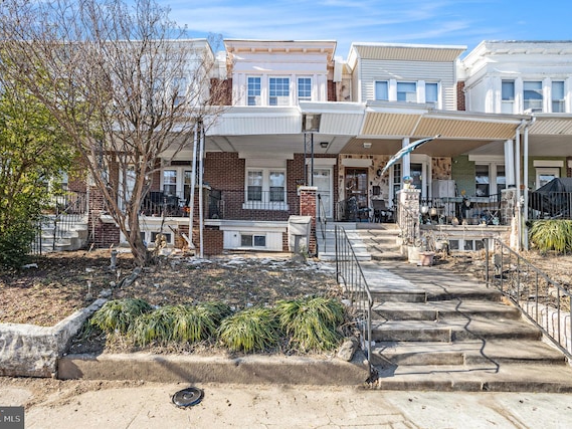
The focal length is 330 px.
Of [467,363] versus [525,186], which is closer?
[467,363]

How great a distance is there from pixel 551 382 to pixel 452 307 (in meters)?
1.37

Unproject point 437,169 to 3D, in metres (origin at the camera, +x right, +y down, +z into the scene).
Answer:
(5.88, -1.76, 12.92)

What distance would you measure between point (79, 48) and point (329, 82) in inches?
379

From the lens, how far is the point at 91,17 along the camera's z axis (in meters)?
4.95

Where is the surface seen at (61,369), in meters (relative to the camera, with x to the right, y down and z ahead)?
(-2.46, 1.70, 3.53)

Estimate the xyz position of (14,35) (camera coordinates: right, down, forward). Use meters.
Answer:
(-3.96, -2.61, 4.66)

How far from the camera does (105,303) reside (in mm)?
4328

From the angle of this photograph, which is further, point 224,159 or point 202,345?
point 224,159

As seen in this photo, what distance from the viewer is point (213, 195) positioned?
9.95 metres

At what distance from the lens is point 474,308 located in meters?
4.77

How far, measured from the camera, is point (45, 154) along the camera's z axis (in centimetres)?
571

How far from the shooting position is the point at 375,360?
3.81 m

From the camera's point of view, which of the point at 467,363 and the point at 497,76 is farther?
the point at 497,76

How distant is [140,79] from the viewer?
509 cm

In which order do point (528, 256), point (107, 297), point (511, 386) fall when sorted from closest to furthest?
point (511, 386) → point (107, 297) → point (528, 256)

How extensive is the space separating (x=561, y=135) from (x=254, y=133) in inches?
366

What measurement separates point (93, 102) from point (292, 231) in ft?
15.5

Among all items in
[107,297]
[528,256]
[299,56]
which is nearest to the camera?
[107,297]

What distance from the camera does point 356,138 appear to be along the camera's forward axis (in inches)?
394

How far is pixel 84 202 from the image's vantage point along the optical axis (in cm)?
1063

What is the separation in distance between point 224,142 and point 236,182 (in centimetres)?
192

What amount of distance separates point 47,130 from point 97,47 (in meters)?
1.67
